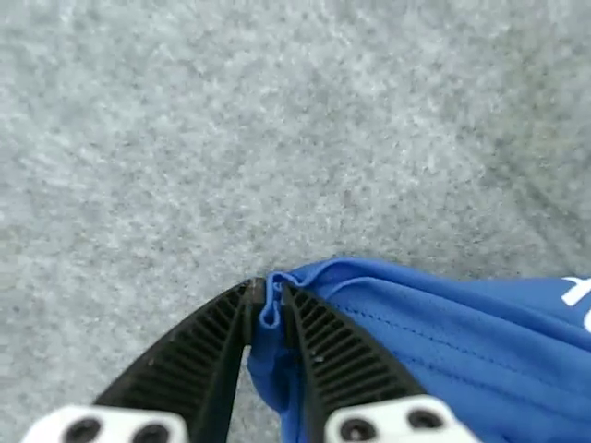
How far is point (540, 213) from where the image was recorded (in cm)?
11.9

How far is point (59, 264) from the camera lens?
0.405ft

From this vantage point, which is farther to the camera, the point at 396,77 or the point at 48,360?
the point at 48,360

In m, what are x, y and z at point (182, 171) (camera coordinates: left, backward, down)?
(0.029, -0.116, -0.013)

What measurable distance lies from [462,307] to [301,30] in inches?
3.33

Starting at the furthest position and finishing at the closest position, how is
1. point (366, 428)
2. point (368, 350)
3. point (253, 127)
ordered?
point (253, 127)
point (368, 350)
point (366, 428)

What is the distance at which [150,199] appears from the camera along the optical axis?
118 millimetres

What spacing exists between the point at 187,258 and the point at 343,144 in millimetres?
55

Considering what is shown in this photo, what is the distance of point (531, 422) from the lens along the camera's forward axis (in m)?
0.119

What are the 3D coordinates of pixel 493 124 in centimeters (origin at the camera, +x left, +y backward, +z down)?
(-5.6, -11.4, -2.5)

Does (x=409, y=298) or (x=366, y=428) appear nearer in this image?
(x=366, y=428)

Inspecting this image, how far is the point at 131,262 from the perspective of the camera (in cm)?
12.3

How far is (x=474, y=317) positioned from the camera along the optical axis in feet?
0.376

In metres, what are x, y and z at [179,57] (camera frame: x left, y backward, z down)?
(0.027, -0.109, -0.041)

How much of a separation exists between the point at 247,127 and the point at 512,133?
2.82 inches

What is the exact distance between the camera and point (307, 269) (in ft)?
0.398

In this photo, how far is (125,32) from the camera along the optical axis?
0.107 metres

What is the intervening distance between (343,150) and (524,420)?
3.62 inches

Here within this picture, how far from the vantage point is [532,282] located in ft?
0.389

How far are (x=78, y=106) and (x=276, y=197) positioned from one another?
58 millimetres

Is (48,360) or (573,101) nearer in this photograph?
(573,101)

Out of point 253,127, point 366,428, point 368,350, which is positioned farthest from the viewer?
point 253,127
